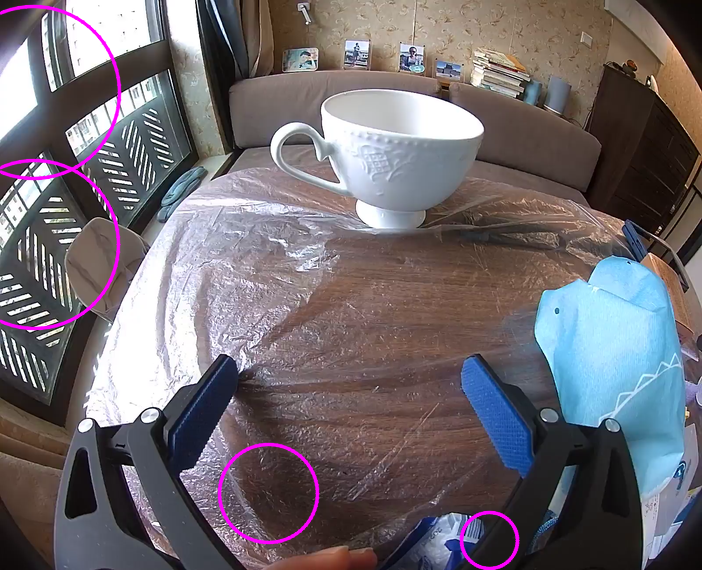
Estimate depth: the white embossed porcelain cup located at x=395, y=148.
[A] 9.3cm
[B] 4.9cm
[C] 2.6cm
A
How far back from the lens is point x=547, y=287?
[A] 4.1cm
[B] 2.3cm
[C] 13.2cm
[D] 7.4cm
C
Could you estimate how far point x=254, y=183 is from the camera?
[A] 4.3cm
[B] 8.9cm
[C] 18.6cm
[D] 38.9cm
C
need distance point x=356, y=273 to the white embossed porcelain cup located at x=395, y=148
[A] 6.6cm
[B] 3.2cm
A
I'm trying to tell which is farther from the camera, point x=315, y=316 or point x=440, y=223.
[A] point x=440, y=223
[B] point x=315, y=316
A
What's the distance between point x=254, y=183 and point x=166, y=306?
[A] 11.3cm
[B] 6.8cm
A
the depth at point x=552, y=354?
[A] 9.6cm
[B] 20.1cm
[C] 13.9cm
A
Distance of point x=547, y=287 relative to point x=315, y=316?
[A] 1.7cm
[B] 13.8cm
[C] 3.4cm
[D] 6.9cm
B
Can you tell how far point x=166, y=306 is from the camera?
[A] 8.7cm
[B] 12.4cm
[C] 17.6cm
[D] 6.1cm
B
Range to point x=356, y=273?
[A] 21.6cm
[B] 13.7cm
B
